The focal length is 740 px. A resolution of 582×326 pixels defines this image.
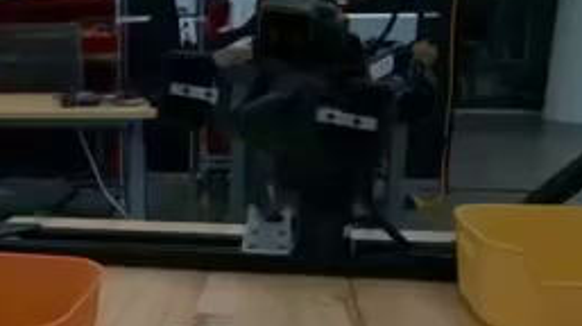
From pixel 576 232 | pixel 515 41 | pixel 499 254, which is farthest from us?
pixel 515 41

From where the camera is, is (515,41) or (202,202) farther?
(515,41)

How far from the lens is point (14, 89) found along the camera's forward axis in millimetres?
3368

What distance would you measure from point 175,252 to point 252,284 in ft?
0.308

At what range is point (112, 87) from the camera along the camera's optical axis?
3504 millimetres

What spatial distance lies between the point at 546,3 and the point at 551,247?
14.652ft

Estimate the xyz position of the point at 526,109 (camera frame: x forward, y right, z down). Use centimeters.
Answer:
(496.0, 139.9, -30.7)

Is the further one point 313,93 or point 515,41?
point 515,41

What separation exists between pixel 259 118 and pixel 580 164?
351mm

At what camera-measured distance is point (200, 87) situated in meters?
0.612

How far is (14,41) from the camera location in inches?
132.11

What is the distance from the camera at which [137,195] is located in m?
3.173

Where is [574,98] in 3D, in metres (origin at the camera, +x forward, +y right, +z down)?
(4.950, 1.661, -0.369)

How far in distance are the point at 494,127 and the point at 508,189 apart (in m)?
1.466

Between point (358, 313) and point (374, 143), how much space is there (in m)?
0.164

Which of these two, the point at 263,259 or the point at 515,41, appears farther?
the point at 515,41

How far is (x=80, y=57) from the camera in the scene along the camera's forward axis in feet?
11.066

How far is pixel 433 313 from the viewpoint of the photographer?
0.675 meters

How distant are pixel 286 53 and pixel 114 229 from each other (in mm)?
364

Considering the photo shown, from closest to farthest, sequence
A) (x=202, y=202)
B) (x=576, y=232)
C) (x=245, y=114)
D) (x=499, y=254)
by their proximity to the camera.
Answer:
(x=245, y=114)
(x=499, y=254)
(x=576, y=232)
(x=202, y=202)

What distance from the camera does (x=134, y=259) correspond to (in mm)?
757

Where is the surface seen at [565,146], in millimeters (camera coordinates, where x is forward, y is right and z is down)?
(4821, 1580, -81)

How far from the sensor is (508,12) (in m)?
4.900
